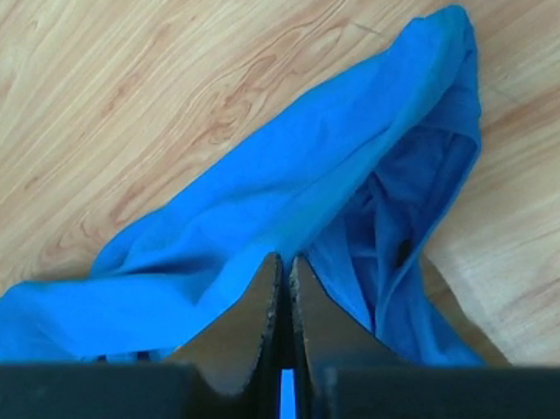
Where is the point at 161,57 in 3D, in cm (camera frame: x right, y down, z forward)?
(-9.2, -11.7, 42.7)

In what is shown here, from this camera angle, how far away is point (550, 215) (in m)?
0.299

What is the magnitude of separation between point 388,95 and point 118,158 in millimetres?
251

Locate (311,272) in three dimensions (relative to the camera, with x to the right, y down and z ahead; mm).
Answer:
(7, 15, 130)

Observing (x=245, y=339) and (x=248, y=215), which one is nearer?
(x=245, y=339)

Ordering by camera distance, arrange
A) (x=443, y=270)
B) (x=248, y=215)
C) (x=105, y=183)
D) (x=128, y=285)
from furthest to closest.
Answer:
1. (x=105, y=183)
2. (x=128, y=285)
3. (x=248, y=215)
4. (x=443, y=270)

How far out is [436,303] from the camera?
33.9cm

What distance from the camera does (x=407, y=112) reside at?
29.5 centimetres

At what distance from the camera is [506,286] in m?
0.316

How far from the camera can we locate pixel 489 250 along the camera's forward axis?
318mm

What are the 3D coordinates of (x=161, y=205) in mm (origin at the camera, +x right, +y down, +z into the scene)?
(-95, -4, 448)

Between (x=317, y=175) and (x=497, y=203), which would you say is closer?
(x=497, y=203)

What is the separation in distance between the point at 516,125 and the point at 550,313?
107 millimetres

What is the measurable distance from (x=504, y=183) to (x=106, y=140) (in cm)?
32.1

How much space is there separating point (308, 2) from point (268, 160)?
10.6cm

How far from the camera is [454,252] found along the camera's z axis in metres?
0.329

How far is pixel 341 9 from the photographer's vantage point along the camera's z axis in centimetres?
34.5

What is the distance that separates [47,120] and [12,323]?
0.202 m

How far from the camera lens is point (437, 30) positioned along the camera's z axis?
283 millimetres

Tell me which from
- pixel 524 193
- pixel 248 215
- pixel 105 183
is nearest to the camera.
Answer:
pixel 524 193

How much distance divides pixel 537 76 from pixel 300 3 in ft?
0.512

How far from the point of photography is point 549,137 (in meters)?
0.293

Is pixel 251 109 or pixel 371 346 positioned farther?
pixel 251 109
